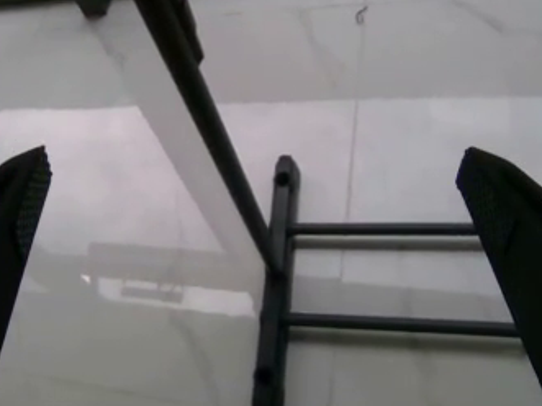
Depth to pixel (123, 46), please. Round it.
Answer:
44 inches.
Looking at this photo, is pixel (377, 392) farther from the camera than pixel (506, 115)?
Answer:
No.
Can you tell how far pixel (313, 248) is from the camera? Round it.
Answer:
32 inches.
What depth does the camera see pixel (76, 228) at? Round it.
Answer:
35 inches.
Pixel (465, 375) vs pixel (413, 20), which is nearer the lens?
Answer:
Pixel (465, 375).
